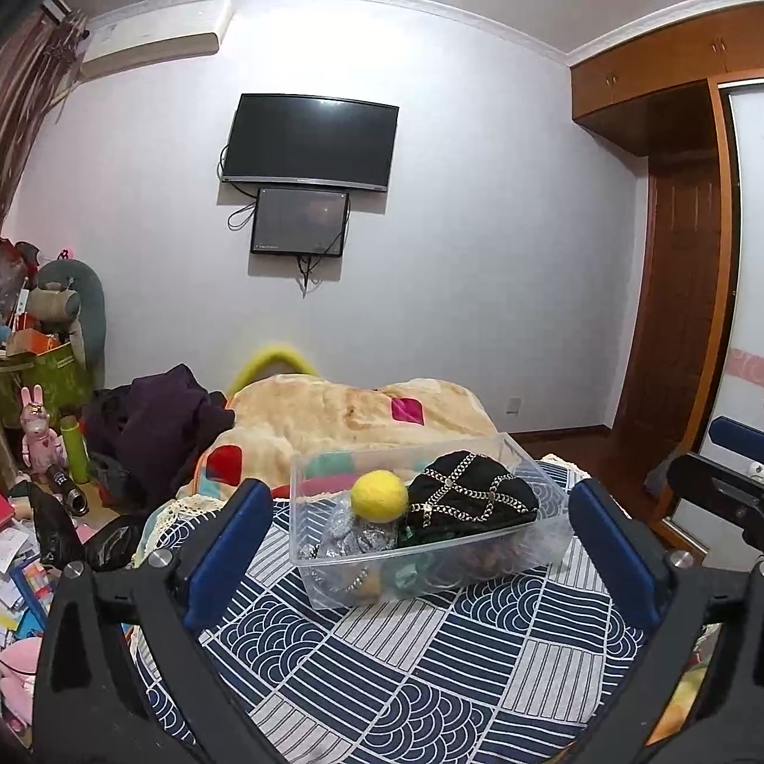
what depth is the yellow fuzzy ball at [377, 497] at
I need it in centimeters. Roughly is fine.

The depth is 28 cm.

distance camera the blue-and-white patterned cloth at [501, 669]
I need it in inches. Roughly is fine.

The blue-and-white patterned cloth at [501, 669] sits about 8 in away.

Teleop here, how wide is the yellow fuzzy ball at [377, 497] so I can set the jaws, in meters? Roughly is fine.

Around 0.05 m across.

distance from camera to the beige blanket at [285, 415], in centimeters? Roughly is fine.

Close to 80 cm.

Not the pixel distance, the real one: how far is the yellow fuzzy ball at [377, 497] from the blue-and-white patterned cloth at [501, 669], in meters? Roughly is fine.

0.18 m

